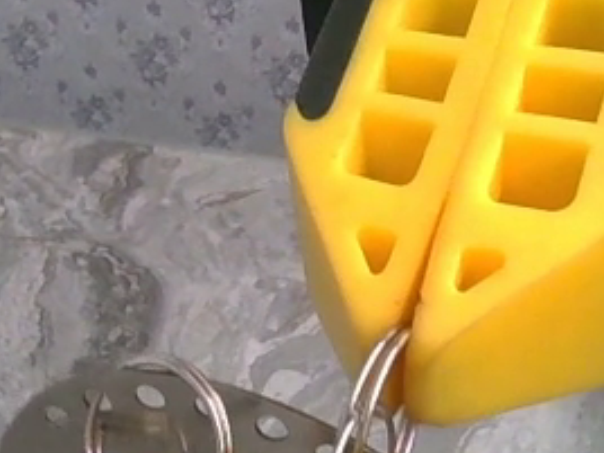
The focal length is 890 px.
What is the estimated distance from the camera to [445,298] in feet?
0.333

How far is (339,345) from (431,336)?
0.80 inches

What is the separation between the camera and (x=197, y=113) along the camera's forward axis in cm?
77.5

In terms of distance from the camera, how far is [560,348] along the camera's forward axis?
108 millimetres

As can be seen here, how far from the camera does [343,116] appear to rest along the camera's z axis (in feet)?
0.387

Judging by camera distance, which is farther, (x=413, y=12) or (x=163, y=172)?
(x=163, y=172)

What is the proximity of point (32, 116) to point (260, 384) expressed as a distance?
1.371 ft

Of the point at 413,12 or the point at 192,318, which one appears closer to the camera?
the point at 413,12

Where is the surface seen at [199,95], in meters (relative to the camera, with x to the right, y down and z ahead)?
(-0.089, -0.114, 0.764)

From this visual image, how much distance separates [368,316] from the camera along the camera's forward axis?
10.4 centimetres

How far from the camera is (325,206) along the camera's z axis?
4.41 inches

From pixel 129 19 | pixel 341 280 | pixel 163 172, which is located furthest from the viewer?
pixel 129 19

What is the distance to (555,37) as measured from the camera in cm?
12.1

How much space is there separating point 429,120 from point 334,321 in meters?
0.029

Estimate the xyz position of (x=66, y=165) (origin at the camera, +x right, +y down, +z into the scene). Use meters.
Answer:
(-0.180, -0.047, 0.667)

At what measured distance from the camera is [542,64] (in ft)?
0.373

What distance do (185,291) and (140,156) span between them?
16.3 centimetres

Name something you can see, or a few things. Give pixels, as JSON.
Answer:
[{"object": "thin grey keyring", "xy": [370, 415]}]
